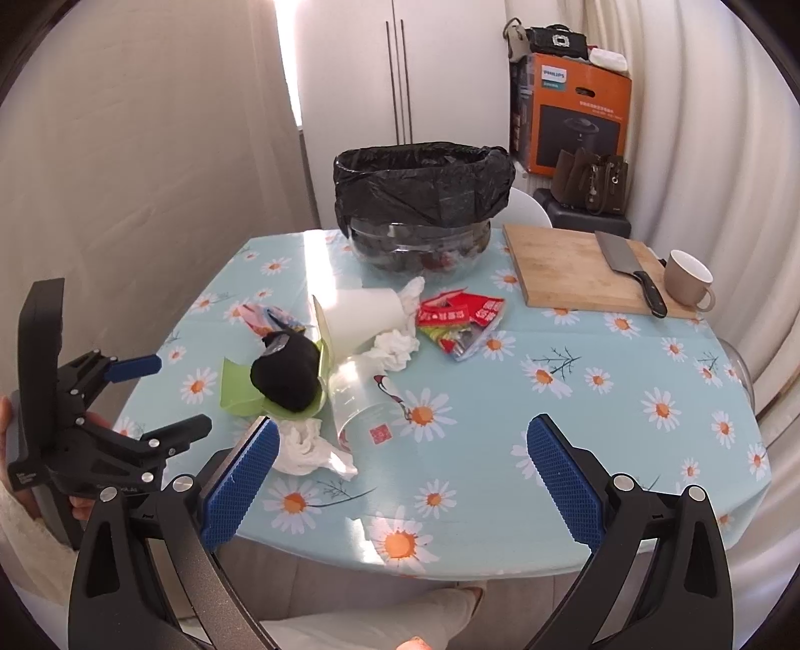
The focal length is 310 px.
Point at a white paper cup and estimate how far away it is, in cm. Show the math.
Location: (359, 314)
Edges: (320, 330), (403, 310)
Apparent size = sqrt((403 - 320)^2 + (330 - 310)^2) = 85 px
Physical size: about 9.7 cm
Depth = focal length * physical size / apparent size = 310 * 9.7 / 85 = 35.4 cm
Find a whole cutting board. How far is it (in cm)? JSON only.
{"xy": [562, 269], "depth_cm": 45.3}
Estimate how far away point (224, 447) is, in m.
0.288
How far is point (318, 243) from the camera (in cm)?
60.7
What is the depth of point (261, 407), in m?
0.302
